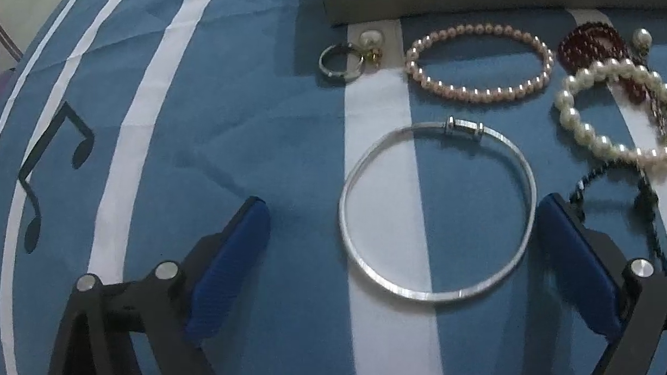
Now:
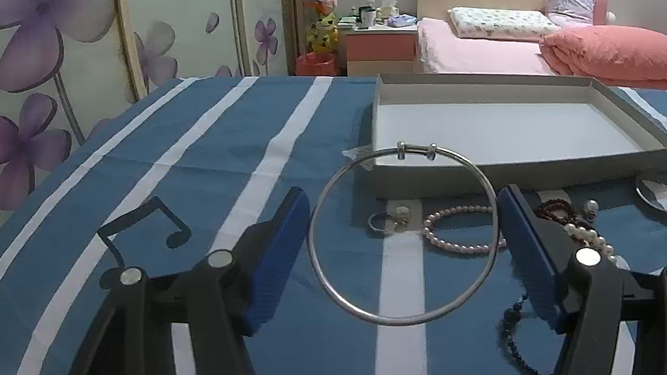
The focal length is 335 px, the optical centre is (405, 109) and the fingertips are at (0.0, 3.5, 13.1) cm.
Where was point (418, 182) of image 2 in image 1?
out of view
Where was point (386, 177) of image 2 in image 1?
out of view
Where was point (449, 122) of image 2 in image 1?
out of view
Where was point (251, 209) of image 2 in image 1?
[161, 79]
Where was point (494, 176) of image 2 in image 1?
out of view
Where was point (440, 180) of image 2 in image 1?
out of view
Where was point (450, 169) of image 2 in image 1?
out of view
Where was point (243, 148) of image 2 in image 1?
[161, 0]
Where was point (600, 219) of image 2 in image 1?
[652, 58]
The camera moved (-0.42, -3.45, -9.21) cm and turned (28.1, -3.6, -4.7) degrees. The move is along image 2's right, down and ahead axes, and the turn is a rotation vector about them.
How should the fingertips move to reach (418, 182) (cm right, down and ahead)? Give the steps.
In image 1: out of view, so can't triangulate
Estimated depth ≈ 25.9 cm
Right of the camera ≈ 1.0 cm
Down from the camera ≈ 5.8 cm
Offset = (right, down, depth) - fingertips = (1.0, 5.8, 25.9) - (0.0, 3.5, 13.1) = (1.0, 2.3, 12.8) cm
Between the fingers? no
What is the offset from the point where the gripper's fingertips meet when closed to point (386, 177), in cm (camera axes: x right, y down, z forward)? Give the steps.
In image 1: out of view, so can't triangulate
Estimated depth ≈ 25.6 cm
Right of the camera = (x - centre x) × depth / focal length = (386 - 405) × 25.6 / 335 = -1.5 cm
Down from the camera = (y - centre y) × depth / focal length = (177 - 109) × 25.6 / 335 = 5.2 cm
Offset = (right, down, depth) - fingertips = (-1.5, 5.2, 25.6) - (0.0, 3.5, 13.1) = (-1.5, 1.7, 12.5) cm
Between the fingers? no
